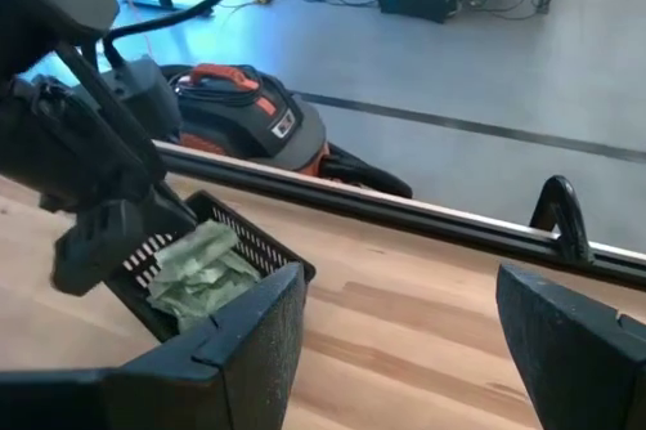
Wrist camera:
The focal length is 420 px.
Quick one: is the basket @ (211, 277) leftward of the tool tip? True or false?
true
Along the gripper's pointing direction, how far is the fingertip plane from the basket @ (211, 277)? Reply in plain English.
Close to 217 mm.
Would the jaws have to travel up or down in the wrist-cam image to be aimed directly at the basket @ (211, 277)? Reply in plain English.
Go down to aim at the basket @ (211, 277).
